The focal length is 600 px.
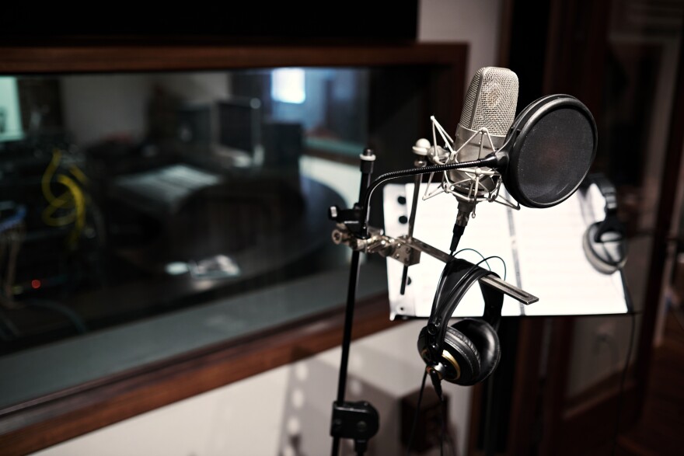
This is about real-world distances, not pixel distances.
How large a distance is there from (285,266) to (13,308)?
0.94 m

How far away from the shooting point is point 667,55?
6.95ft

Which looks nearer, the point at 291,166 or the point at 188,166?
the point at 291,166

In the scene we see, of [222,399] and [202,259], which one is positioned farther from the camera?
[202,259]

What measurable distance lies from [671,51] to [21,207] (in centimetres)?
235

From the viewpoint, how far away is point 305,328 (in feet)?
5.77

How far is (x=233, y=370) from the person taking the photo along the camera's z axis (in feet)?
5.22

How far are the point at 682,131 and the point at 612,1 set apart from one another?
59 centimetres

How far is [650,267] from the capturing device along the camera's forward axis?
2.30m

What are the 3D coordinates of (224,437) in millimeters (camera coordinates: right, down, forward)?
(-323, 575, 1647)

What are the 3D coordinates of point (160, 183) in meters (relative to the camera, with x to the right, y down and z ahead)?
(-0.88, -0.21, 2.91)

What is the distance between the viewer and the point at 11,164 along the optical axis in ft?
6.77

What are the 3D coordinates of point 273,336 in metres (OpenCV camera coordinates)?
(-0.20, 0.31, 1.71)

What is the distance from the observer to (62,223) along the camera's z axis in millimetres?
2375

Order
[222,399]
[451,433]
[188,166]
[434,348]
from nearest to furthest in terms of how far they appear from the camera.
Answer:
[434,348]
[222,399]
[451,433]
[188,166]

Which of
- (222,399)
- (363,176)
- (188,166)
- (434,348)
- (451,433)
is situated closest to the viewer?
(434,348)

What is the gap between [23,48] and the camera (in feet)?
3.82

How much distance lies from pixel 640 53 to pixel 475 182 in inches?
64.0

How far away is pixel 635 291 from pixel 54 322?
81.8 inches

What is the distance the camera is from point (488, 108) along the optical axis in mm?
848

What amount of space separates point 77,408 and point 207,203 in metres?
1.52

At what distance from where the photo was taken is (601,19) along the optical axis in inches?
73.6

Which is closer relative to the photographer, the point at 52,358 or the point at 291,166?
the point at 52,358
